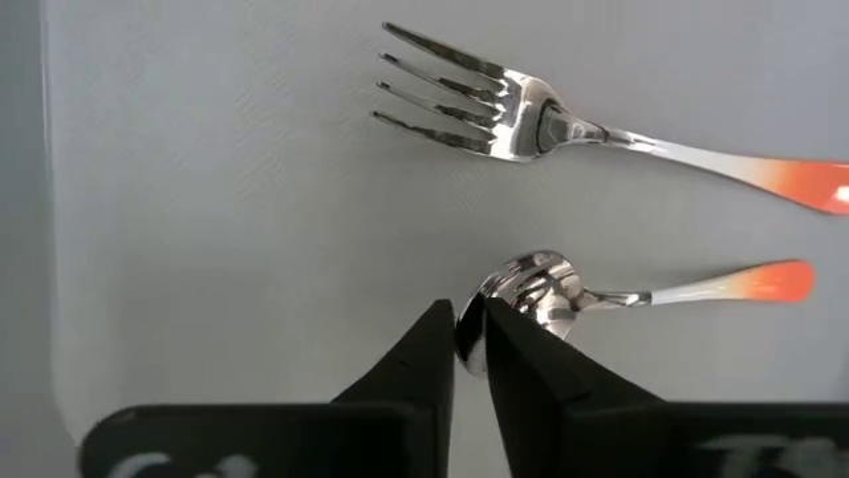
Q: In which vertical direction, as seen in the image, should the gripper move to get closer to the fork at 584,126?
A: Up.
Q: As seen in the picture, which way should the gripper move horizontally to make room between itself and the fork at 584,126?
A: Left.
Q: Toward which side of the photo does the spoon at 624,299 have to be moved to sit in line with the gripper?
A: Left.
